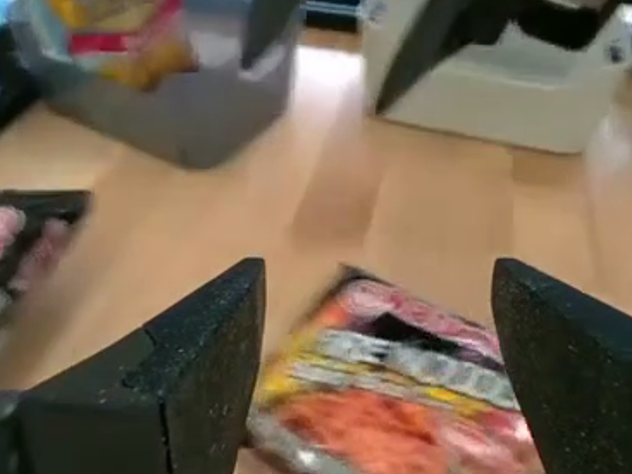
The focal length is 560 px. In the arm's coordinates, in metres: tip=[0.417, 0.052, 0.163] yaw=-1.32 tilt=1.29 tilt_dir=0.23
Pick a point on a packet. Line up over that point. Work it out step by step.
Packet: pixel (407, 381)
Going straight down, the gripper lands: below the image
Offset right in the image: about 0.033 m
Offset up in the image: about 0.067 m
Image right, in the arm's axes = (cos(yaw), sin(yaw)) = (cos(-1.32), sin(-1.32)) = (0.248, -0.969)
Image up, in the arm's axes = (-sin(yaw), cos(yaw)) = (0.969, 0.248)
Move = offset right * image right + offset up * image up = 0.033 * (0.248, -0.969) + 0.067 * (0.969, 0.248) = (0.073, -0.015) m
Target = tip + move = (0.417, 0.052) + (0.073, -0.015) = (0.490, 0.037) m
Length of the move = sqrt(0.073^2 + (-0.015)^2) = 0.075 m
Already lined up (within 0.02 m)? 0.075 >= 0.02, so no
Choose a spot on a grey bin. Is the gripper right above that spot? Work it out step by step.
Grey bin: pixel (200, 124)
Going straight down, the gripper lands: below the image
Offset right in the image: about -0.089 m
Offset up in the image: about 0.257 m
Image right, in the arm's axes = (cos(yaw), sin(yaw)) = (cos(-1.32), sin(-1.32)) = (0.248, -0.969)
Image up, in the arm's axes = (-sin(yaw), cos(yaw)) = (0.969, 0.248)
Move = offset right * image right + offset up * image up = -0.089 * (0.248, -0.969) + 0.257 * (0.969, 0.248) = (0.227, 0.150) m
Target = tip + move = (0.417, 0.052) + (0.227, 0.150) = (0.644, 0.202) m
Length of the move = sqrt(0.227^2 + 0.150^2) = 0.272 m
Lined up (within 0.02 m)? 0.272 >= 0.02, so no
